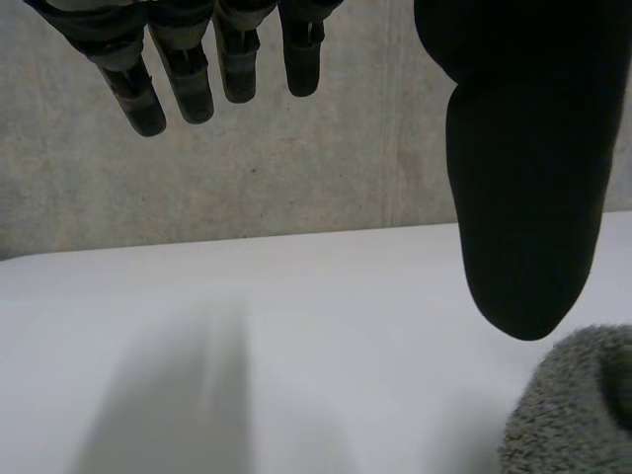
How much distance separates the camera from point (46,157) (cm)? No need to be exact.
about 50 cm
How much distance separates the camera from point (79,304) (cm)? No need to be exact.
about 38 cm
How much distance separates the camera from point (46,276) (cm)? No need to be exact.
about 45 cm
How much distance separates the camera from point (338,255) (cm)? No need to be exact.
about 50 cm
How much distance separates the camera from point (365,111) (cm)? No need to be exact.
about 57 cm
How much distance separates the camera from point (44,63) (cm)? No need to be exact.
about 47 cm
